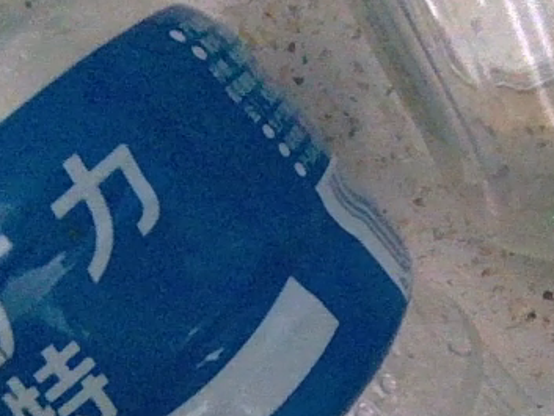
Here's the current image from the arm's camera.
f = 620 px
### From where this photo was taken, how far away is the spot at [258, 182]?
7 cm

### From where this photo was taken, how far away is the spot at [371, 324]?
7 cm

### From where this photo was taken, how far away is the spot at [386, 149]?
12 cm

### From where this photo was taken, how far away is the spot at [72, 60]?
6 cm

